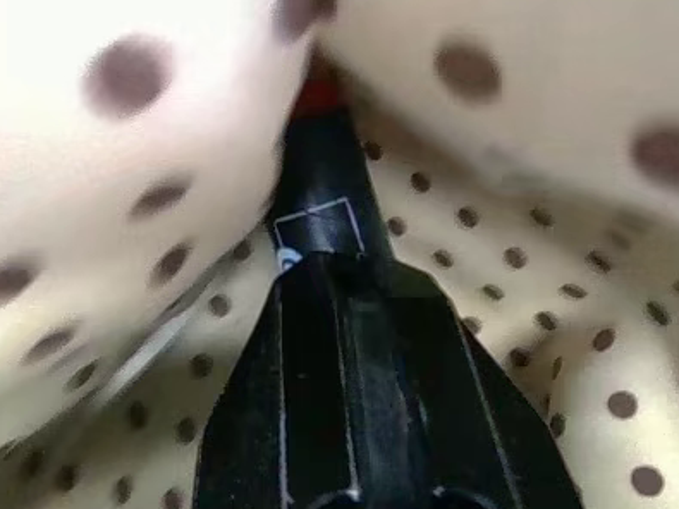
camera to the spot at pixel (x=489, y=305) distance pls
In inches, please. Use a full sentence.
Along the camera's viewing axis, the spot at pixel (x=489, y=305) is 4.3 inches out.
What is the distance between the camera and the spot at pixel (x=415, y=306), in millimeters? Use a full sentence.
From the viewpoint of this photo, the spot at pixel (x=415, y=306) is 76 millimeters away.
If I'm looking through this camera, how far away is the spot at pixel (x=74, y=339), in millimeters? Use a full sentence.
The spot at pixel (x=74, y=339) is at a depth of 73 millimeters.
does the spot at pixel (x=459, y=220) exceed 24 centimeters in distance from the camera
nope
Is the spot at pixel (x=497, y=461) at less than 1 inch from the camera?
nope
